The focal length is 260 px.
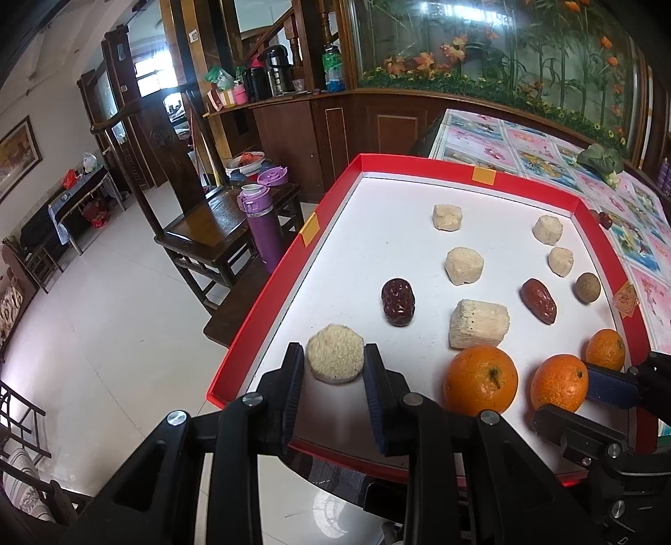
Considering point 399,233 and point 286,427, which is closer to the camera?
point 286,427

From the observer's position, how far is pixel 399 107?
1.10 m

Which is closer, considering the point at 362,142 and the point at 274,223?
the point at 274,223

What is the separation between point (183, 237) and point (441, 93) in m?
1.34

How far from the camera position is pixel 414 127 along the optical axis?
1.16 metres

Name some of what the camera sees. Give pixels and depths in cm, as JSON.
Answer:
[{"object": "tray", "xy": [294, 260], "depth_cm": 15.9}]

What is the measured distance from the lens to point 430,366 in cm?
12.0

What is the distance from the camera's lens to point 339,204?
21.3 centimetres

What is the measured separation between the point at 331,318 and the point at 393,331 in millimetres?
36

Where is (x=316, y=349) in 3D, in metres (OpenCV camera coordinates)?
(-0.007, 0.030, 0.115)

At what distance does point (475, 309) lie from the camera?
110mm

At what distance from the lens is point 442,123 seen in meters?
0.43

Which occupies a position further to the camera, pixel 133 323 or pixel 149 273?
pixel 149 273

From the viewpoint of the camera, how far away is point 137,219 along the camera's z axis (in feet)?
6.84

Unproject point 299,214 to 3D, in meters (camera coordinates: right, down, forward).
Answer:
(-0.125, -0.256, 0.932)

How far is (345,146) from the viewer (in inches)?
54.42

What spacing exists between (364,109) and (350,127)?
14.4cm

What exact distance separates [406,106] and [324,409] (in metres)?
1.44
